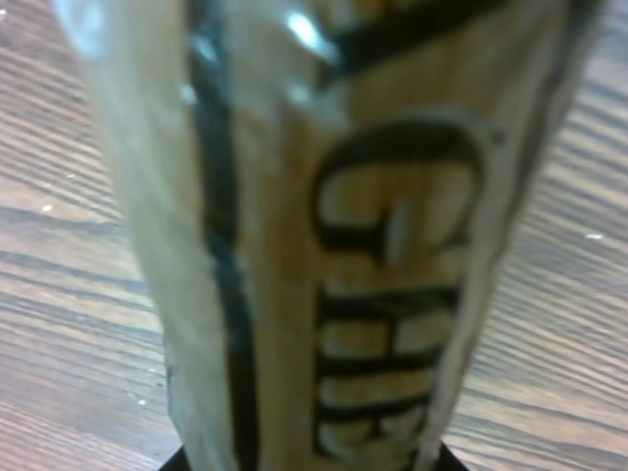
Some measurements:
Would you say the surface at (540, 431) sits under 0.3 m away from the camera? Yes
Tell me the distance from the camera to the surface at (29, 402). 0.182 m
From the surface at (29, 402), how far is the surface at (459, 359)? 0.178 m
